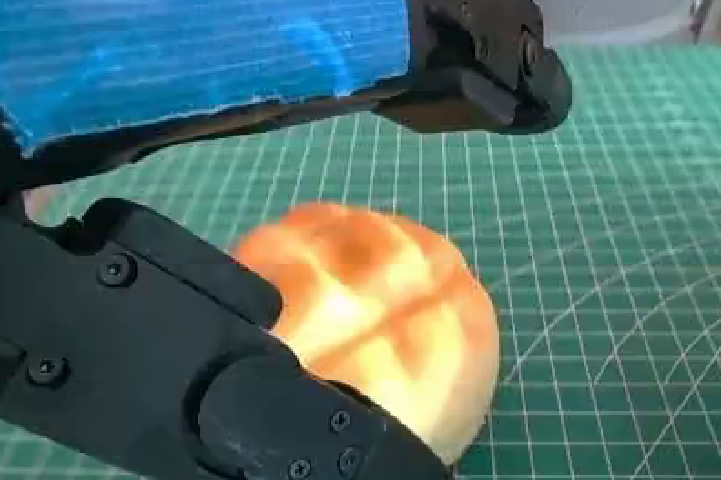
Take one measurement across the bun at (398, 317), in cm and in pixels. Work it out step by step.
Physical size ≈ 7.0 cm
Edges: (260, 225), (495, 383)
Apparent size = √((495 - 260)² + (383 - 225)²) = 283 px
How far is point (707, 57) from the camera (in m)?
0.379
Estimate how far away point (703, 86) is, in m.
0.352
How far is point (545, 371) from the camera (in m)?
0.204
